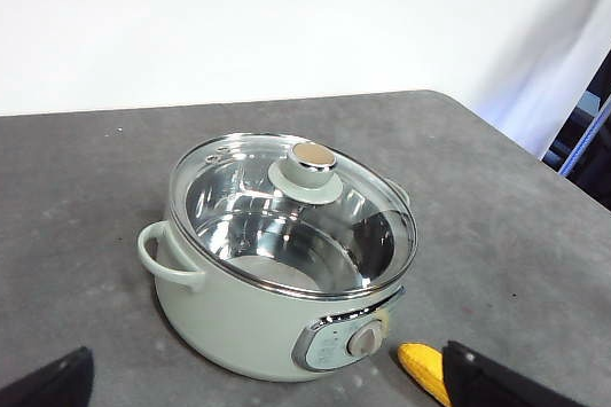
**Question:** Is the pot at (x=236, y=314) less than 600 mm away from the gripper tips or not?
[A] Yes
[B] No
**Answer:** A

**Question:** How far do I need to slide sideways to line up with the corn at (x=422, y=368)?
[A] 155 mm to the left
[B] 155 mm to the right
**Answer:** B

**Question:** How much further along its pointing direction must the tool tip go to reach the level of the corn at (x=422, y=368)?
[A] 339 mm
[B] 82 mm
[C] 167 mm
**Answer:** A

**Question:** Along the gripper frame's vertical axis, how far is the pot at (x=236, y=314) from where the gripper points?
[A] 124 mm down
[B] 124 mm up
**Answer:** A

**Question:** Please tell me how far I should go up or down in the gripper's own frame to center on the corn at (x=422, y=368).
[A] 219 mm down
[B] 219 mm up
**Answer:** A

